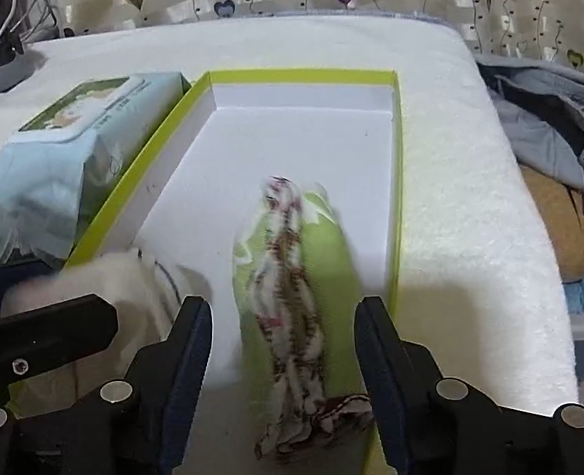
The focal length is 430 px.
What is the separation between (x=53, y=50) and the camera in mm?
542

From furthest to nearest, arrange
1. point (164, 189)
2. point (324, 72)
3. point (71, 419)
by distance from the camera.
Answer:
point (324, 72) → point (164, 189) → point (71, 419)

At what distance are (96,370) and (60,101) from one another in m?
0.200

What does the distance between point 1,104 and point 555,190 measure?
724mm

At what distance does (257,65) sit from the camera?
0.396 m

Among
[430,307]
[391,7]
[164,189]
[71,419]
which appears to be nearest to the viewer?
[71,419]

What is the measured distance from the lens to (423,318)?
7.55 inches

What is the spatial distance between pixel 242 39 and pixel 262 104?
0.171 m

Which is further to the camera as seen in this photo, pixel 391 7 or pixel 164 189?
pixel 391 7

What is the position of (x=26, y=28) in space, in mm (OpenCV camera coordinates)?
(-611, -469, 756)

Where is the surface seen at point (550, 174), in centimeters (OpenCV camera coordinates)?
(34.1, -7.6, 48.5)

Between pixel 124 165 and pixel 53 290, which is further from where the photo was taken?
pixel 124 165

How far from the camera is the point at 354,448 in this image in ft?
0.497

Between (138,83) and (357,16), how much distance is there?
31.9 cm

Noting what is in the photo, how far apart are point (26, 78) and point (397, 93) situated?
20.11 inches

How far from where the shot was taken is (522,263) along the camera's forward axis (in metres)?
0.203

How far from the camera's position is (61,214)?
0.681 ft

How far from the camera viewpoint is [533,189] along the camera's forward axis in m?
0.483

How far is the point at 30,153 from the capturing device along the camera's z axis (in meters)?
0.214

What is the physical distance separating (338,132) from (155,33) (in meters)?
0.360

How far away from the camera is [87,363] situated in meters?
0.140

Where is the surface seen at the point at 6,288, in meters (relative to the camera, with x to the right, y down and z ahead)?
(-0.113, 0.023, 0.142)

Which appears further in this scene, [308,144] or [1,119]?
[1,119]
